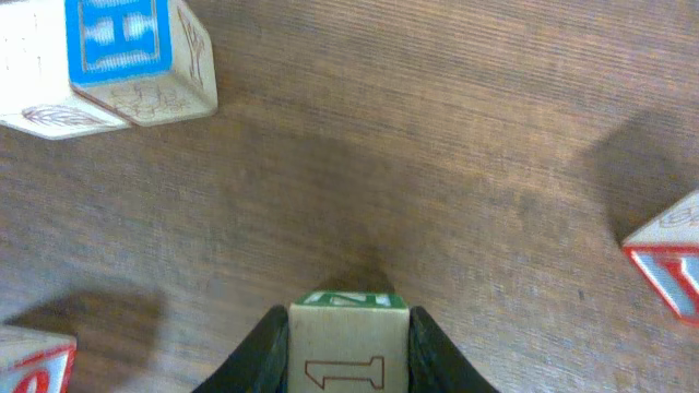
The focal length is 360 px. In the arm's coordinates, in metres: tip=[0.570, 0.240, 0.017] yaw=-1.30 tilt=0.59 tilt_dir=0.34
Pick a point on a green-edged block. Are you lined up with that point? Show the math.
Green-edged block: pixel (347, 364)
Going straight down, the gripper lands at: (345, 325)
Error right in the image: about 0.001 m
Error up in the image: about -0.007 m
Image right, in the arm's axes = (cos(yaw), sin(yaw)) = (cos(-1.30), sin(-1.30)) = (0.267, -0.964)
Image up, in the arm's axes = (-sin(yaw), cos(yaw)) = (0.964, 0.267)
Move = error right * image right + error up * image up = 0.001 * (0.267, -0.964) + (-0.007) * (0.964, 0.267) = (-0.006, -0.003) m
New position = tip + move = (0.570, 0.240) + (-0.006, -0.003) = (0.564, 0.237) m
Length of the move = sqrt((-0.006)^2 + (-0.003)^2) = 0.007 m
Lined up (within 0.02 m)? 0.007 < 0.02, so yes
